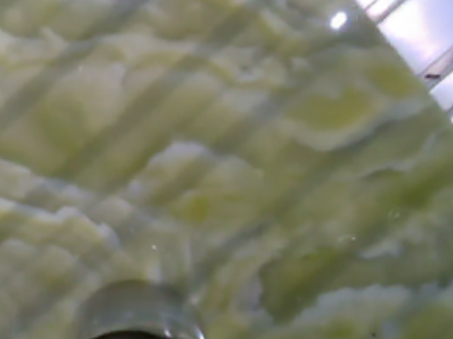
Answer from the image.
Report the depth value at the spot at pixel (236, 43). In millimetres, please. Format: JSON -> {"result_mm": 361}
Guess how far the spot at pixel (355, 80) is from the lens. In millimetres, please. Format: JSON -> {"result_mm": 371}
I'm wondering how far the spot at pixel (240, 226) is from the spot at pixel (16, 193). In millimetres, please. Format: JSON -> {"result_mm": 108}
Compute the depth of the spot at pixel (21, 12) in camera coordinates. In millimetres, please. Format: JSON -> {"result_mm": 346}
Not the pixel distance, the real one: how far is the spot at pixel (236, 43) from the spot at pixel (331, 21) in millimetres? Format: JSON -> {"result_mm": 45}
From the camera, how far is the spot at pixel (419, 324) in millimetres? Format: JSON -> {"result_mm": 388}
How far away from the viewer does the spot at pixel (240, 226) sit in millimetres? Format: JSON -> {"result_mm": 371}
